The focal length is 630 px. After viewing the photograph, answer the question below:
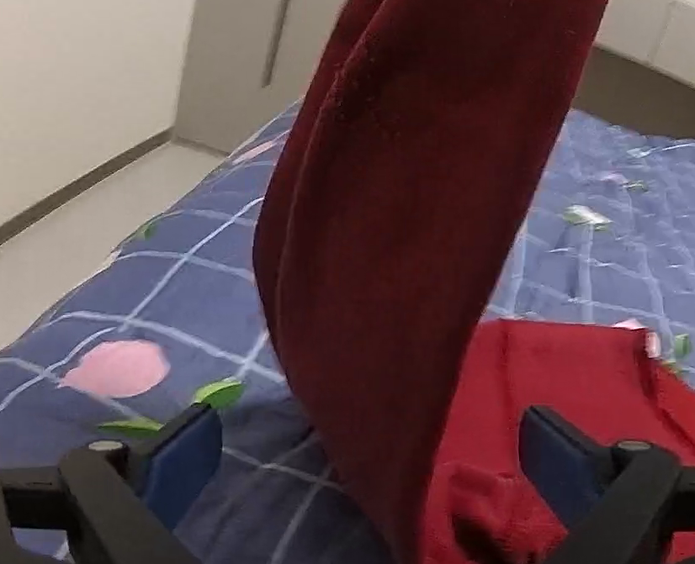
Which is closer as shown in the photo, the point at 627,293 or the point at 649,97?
the point at 627,293

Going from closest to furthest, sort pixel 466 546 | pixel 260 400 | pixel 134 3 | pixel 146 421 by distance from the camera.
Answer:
pixel 466 546 < pixel 146 421 < pixel 260 400 < pixel 134 3

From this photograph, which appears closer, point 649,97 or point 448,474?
point 448,474

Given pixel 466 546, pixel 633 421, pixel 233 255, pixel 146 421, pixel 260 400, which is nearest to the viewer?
pixel 466 546

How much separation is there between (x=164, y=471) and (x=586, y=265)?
0.484 meters

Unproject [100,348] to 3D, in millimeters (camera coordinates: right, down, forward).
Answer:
(-122, 33, 291)

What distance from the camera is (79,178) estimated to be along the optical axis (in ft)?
4.741

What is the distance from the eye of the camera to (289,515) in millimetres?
236

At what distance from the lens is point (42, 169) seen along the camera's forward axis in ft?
4.192

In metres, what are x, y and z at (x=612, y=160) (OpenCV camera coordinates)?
(0.400, -0.184, 0.876)

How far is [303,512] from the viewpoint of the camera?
0.240 metres

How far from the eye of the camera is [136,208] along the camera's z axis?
1492 mm

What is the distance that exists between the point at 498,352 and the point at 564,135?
682 mm

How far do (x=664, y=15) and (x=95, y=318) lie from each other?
157.3 centimetres

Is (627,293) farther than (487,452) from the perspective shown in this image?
Yes

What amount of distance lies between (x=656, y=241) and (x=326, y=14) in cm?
121.4

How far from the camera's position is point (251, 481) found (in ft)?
0.809

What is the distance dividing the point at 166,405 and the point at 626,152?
0.914 m

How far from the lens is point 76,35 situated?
3.935 feet

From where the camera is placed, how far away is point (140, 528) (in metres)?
0.076

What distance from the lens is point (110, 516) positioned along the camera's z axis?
78mm

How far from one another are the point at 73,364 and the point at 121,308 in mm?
55

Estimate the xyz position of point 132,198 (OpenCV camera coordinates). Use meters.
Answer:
(-0.552, -0.210, 1.531)
